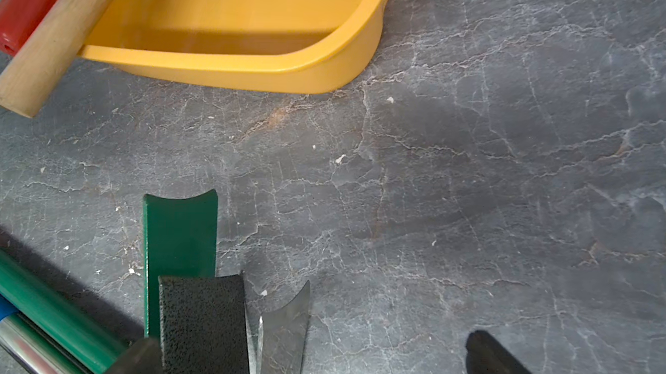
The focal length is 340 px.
What distance separates the wooden handle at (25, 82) from the camera in centimetres? Just the number.
Answer:
18.6
Compute the x-y correction (tool frame, no approach) needed to point the gripper at the wooden handle. Give it in centimetres.
Answer:
15.9 to the left, then 4.7 up
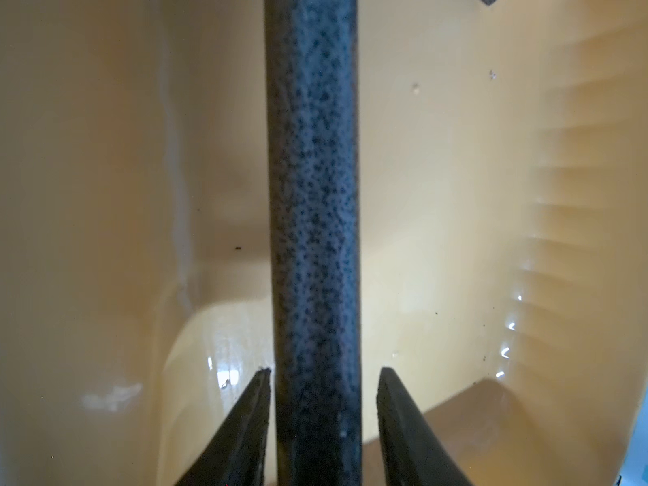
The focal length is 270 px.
What distance separates the speckled dark shaft from the camera in centimetres? Just the number.
Answer:
6.4
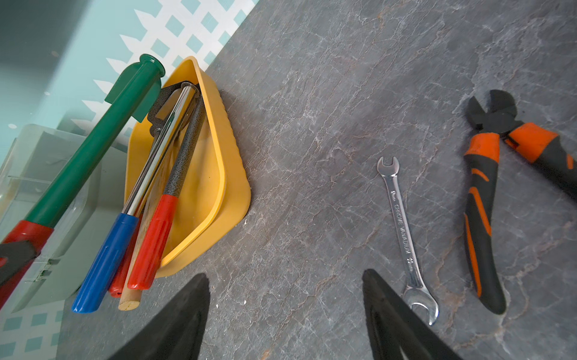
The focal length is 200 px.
What distance separates the blue grip from the camera in centimetres? Just the number.
Answer:
25.8
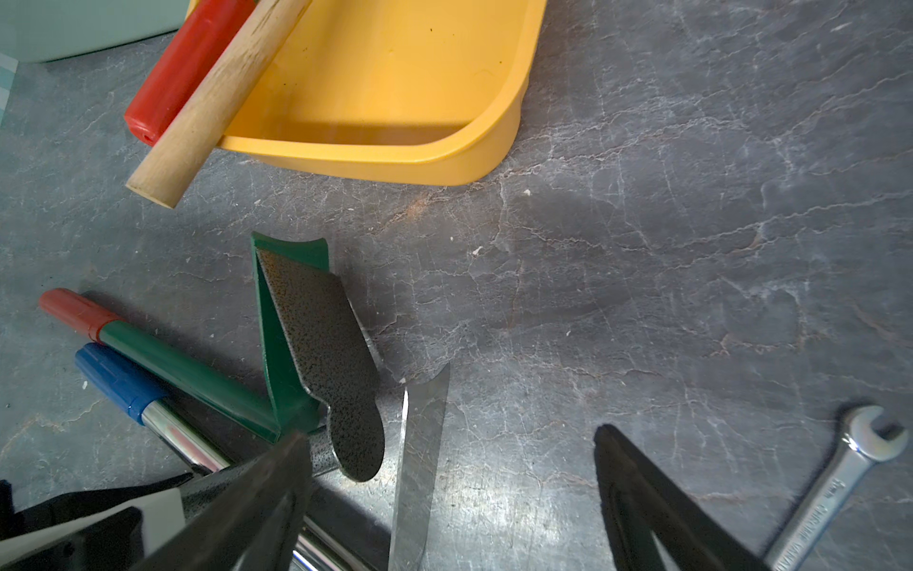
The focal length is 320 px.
What distance separates the wooden handle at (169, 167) from the camera in centimetres? Just the number.
Answer:
17.7
